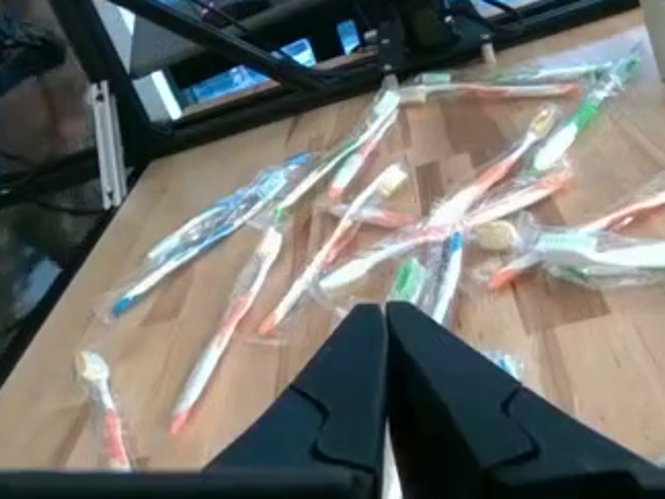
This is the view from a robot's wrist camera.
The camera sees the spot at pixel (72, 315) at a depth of 0.53 metres.
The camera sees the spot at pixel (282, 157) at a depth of 0.67 metres.
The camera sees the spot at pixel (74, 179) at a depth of 0.84 metres.
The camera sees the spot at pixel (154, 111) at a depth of 0.81 metres.
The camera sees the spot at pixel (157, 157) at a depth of 0.80 metres.
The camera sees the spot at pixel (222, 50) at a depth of 0.73 metres.
